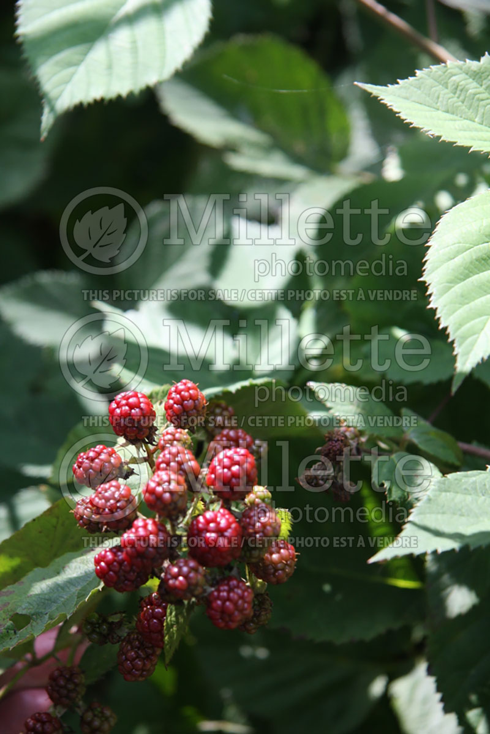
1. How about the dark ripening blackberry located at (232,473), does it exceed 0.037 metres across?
no
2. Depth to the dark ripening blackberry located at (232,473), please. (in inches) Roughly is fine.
12
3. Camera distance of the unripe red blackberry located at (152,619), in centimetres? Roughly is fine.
30
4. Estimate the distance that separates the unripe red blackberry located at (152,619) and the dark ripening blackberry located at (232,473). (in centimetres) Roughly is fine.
5
